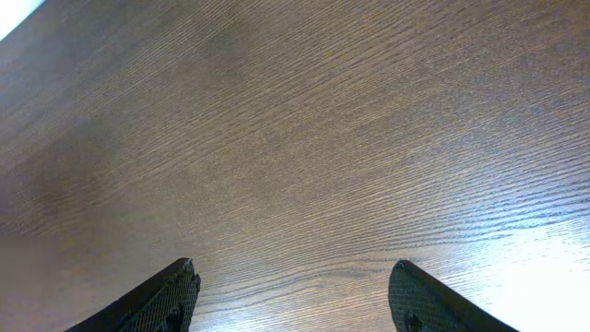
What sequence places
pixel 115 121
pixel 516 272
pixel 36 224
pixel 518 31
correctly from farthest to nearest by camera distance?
1. pixel 36 224
2. pixel 115 121
3. pixel 516 272
4. pixel 518 31

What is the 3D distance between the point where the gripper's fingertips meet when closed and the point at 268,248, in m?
0.23

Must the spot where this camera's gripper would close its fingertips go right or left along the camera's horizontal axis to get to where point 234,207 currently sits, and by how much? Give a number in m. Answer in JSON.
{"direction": "left", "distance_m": 0.061}

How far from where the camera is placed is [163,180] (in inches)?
13.42

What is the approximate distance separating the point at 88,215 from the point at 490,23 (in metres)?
0.48

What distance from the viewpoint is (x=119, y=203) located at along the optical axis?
0.36m

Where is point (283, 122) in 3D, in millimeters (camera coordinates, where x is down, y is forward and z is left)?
(-41, 291, 9)

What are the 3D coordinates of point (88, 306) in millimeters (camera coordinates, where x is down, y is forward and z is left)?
(194, 405, 278)

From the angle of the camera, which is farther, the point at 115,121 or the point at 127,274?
the point at 127,274

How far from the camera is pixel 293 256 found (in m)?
0.31

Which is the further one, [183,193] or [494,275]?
[183,193]

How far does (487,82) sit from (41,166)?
52.1 cm

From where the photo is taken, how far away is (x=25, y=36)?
1.221 ft

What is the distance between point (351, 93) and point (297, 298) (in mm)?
214

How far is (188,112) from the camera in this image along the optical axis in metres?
0.32

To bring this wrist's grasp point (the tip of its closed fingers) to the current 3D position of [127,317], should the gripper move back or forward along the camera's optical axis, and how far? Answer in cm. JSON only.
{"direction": "back", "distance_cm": 3.7}

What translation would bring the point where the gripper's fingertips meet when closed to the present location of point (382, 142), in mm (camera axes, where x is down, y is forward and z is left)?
(-55, 173, -80)

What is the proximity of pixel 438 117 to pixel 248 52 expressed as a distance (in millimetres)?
185

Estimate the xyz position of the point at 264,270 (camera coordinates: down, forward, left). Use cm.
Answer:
(11.3, 31.9, 3.0)

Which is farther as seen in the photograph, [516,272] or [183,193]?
[183,193]

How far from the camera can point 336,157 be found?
0.28m

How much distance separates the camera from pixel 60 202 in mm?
394

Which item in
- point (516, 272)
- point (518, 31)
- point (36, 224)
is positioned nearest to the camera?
point (518, 31)

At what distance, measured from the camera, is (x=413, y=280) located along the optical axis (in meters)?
0.08

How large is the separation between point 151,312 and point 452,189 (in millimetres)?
254

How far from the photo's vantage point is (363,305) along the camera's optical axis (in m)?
0.29

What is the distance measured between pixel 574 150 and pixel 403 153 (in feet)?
0.41
